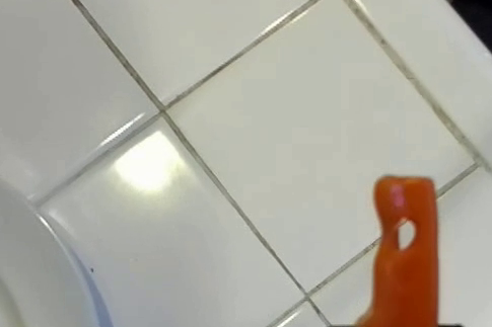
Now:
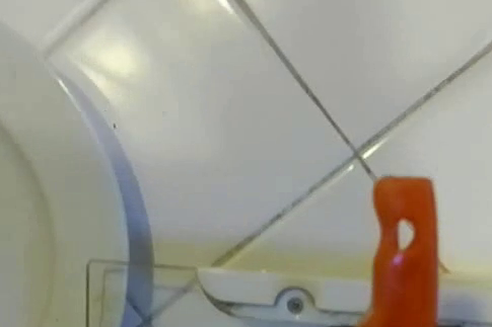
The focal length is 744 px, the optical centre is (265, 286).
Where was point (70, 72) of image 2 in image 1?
[54, 223]
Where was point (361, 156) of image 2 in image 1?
[311, 299]
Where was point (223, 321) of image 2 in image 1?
out of view
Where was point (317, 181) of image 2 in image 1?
[272, 320]
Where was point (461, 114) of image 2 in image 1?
hidden
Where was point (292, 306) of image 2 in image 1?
out of view
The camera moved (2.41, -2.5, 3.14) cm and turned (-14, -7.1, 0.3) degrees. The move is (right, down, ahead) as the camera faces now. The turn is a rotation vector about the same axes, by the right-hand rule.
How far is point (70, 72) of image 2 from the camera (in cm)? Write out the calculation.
Match in image 1: (54, 223)
Lens distortion: small
Without the rotation = (54, 223) rotated by (14, 7.1, -0.3) degrees = (142, 37)
Disparity in x = 142 − 70 = 72 px
Pixels from centre = 142 − 265 = -123 px
Depth = (focal length × move right − pixels from centre × move ahead) ÷ disparity = (744 × 2.41 − (-123) × 3.14) ÷ 72 = (1793.04 − (-386.22)) ÷ 72 = 2179.26 ÷ 72 = 30.3 cm
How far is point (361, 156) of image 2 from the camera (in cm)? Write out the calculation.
Match in image 1: (311, 299)
Lens distortion: small
Without the rotation = (311, 299) rotated by (14, 7.1, -0.3) degrees = (407, 112)
Disparity in x = 407 − 361 = 46 px
Pixels from centre = 407 − 265 = 142 px
Depth = (focal length × move right − pixels from centre × move ahead) ÷ disparity = (744 × 2.41 − 142 × 3.14) ÷ 46 = (1793.04 − 445.88) ÷ 46 = 1347.16 ÷ 46 = 29.3 cm
